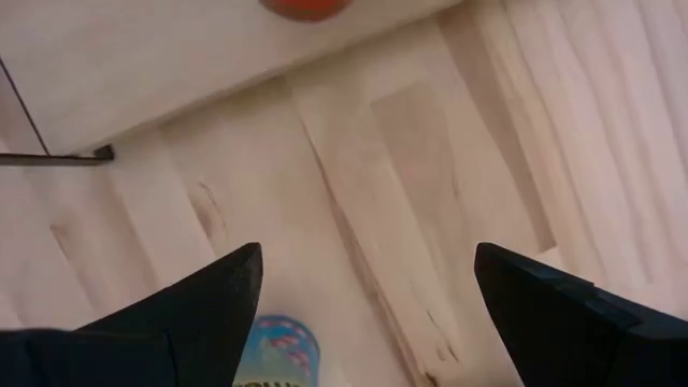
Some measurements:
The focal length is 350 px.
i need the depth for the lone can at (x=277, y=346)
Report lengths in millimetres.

Around 187 mm.

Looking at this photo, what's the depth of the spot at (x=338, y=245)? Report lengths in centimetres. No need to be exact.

Around 24 cm.

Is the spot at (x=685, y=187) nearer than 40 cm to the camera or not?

Yes.

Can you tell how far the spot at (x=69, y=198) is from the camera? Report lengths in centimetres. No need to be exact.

Around 23 cm.

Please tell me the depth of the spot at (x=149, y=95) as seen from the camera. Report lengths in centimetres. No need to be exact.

Around 18 cm.

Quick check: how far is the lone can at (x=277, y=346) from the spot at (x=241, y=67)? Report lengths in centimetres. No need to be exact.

Around 15 cm.

